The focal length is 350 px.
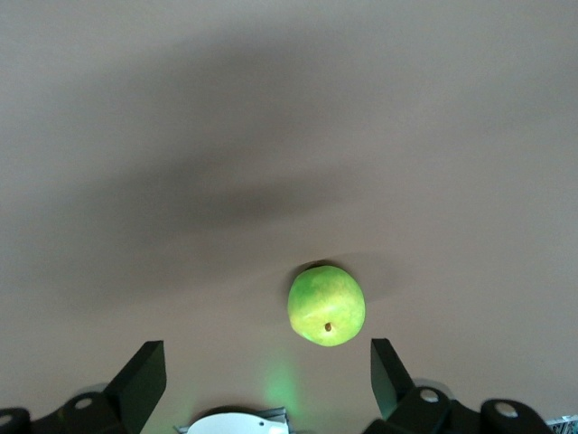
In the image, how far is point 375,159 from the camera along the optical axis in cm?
32.7

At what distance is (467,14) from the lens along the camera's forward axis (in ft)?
0.868

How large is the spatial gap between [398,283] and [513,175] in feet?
0.552

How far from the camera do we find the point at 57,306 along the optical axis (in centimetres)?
41.1

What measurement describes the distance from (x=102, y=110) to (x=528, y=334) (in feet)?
1.922

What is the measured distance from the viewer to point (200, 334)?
451 millimetres

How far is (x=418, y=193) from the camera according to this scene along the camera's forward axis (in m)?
0.350

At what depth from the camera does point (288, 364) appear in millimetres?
495

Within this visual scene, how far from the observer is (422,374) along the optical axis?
0.526 metres

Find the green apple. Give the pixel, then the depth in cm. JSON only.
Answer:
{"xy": [326, 306], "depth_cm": 34.7}

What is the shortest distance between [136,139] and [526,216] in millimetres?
400

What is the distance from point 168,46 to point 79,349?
1.320ft

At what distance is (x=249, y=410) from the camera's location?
55.8cm

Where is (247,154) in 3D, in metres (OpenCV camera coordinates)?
(-0.040, -0.058, 0.318)

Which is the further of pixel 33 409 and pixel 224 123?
pixel 33 409

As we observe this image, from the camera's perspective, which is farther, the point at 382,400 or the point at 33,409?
the point at 33,409

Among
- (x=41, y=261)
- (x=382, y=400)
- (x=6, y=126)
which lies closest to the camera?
(x=382, y=400)

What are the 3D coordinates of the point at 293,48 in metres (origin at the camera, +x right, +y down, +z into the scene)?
(0.001, -0.133, 0.272)
